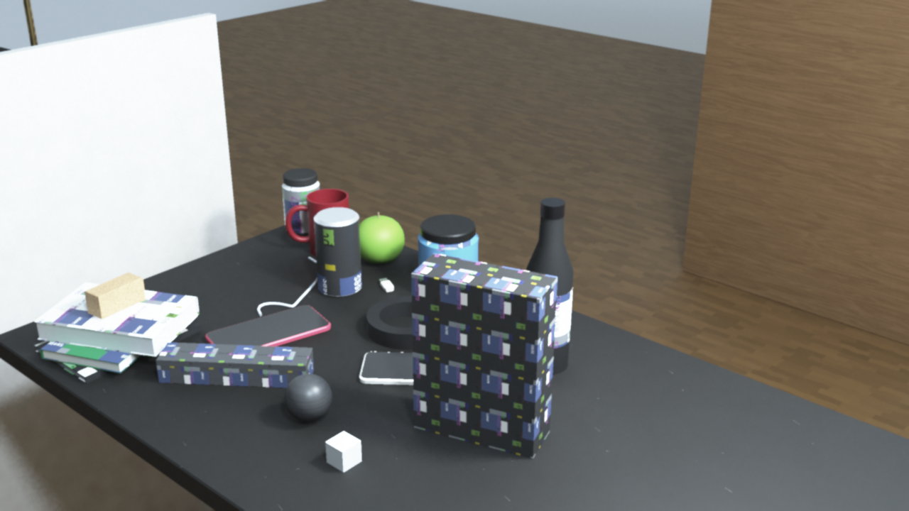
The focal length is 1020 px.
Prompt: Which has the larger distance to the camera, the can at pixel (338, 252) or the box at pixel (483, 353)?
Response: the can

Prompt: Distance of the box at pixel (483, 353) relative to the can at pixel (338, 252)?
Response: 0.42 m

Prompt: Does the surface at (404, 370) lie farther from the camera than the surface at (42, 310)?
Response: no

Prompt: What's the camera depth reading for the block at pixel (343, 451)?
Response: 1.13 m

Prompt: Which sits closer to the camera, the surface at (130, 358) or the surface at (487, 363), in this frame?
Response: the surface at (487, 363)

Prompt: How far off is the book at pixel (121, 327) from whoever took this picture?
Response: 1.33 m

Prompt: Can you measure the block at pixel (343, 451) to the book at pixel (121, 327)?
Response: 0.39 m

Prompt: Given the surface at (521, 339) and the surface at (106, 454), return the one farther from the camera.
Response: the surface at (106, 454)

